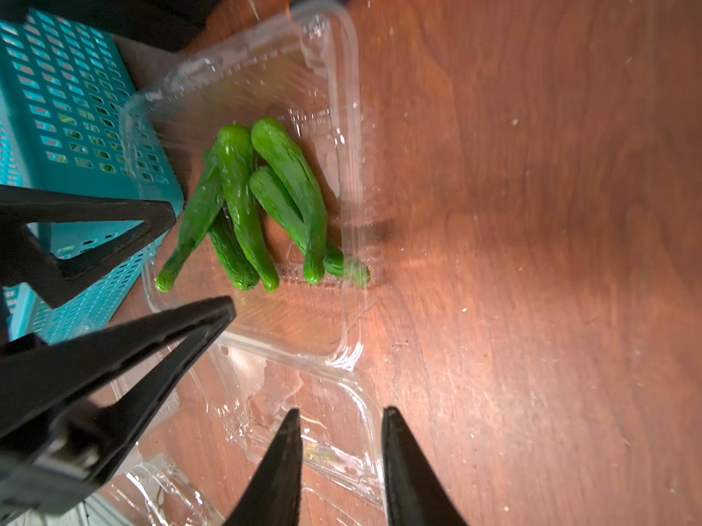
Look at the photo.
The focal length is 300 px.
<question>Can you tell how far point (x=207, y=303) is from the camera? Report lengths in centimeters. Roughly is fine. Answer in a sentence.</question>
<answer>It's roughly 14 cm from the lens.</answer>
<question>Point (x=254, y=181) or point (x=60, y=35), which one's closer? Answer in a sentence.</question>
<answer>The nearer one is point (x=254, y=181).</answer>
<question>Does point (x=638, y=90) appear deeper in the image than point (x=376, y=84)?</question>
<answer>No</answer>
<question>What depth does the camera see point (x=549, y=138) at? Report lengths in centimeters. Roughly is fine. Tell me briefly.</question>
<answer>Depth: 12 cm.</answer>
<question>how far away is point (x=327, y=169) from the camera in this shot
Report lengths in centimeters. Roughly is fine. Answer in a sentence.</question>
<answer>Its depth is about 17 cm.</answer>
